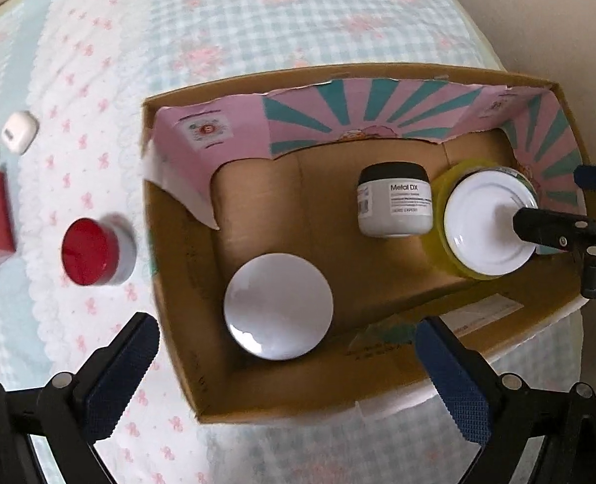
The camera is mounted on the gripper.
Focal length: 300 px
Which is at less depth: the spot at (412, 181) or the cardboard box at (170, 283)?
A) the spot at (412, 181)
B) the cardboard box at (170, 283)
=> B
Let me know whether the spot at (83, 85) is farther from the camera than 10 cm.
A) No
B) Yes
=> B
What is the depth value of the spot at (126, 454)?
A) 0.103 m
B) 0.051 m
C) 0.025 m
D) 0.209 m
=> D
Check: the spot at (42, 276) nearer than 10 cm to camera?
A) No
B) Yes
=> A
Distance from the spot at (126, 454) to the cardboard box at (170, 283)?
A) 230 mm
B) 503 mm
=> A
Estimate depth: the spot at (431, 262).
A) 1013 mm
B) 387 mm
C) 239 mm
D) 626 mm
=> C
